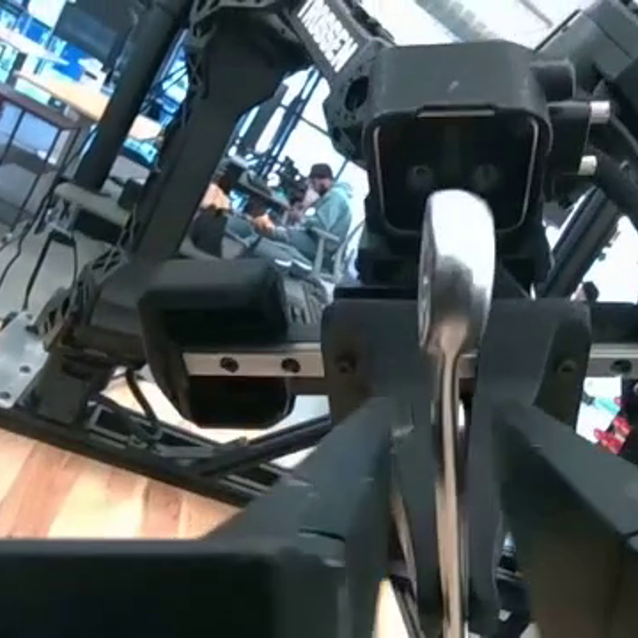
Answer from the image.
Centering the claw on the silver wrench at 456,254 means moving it 0.0 inches to the right and 1.3 inches up.
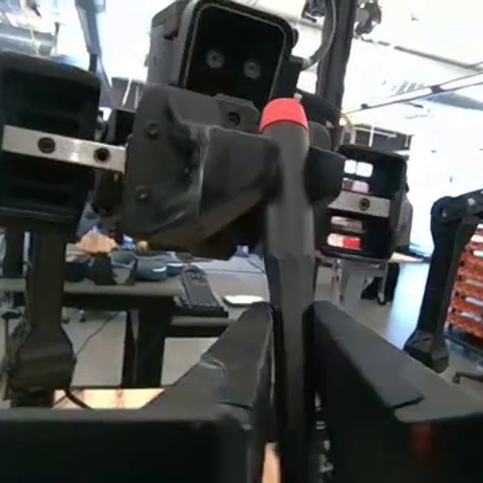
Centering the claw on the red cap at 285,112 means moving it 0.1 inches to the left and 1.9 inches up.
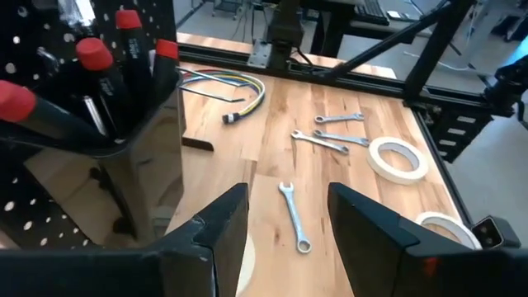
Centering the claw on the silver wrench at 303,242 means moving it 1.7 inches to the right and 7.9 inches down.
